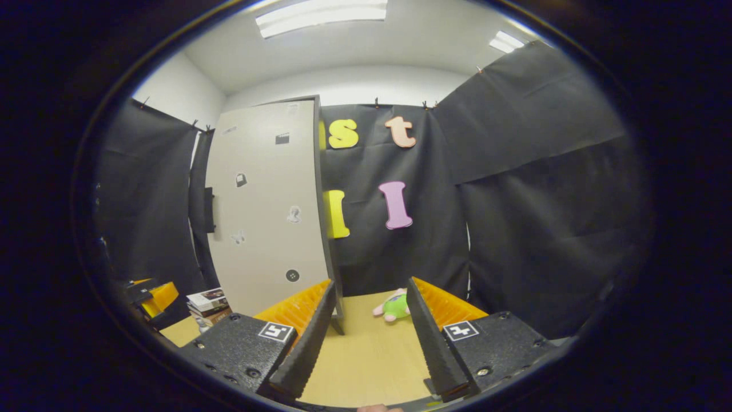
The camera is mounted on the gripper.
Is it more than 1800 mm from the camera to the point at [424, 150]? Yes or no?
No
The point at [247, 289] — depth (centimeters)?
About 42.3 cm
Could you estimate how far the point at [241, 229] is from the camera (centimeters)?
About 42.9 cm
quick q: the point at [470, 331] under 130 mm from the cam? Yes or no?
Yes
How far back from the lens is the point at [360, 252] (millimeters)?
About 1057 mm
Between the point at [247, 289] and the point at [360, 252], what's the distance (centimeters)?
About 71.3 cm
